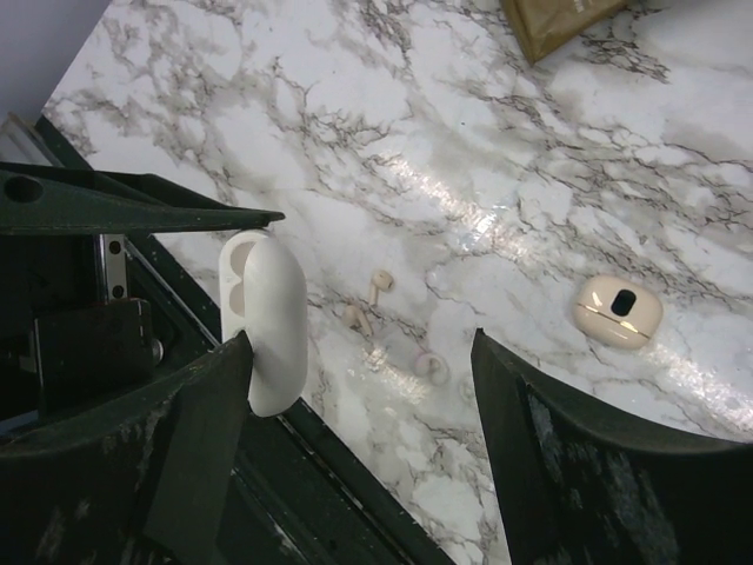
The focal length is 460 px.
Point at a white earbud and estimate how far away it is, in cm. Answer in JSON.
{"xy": [354, 317], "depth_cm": 38.9}
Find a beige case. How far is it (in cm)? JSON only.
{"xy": [631, 330], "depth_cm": 30.7}
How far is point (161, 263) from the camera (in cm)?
47.6
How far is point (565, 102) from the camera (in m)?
0.358
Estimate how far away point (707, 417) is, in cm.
30.8
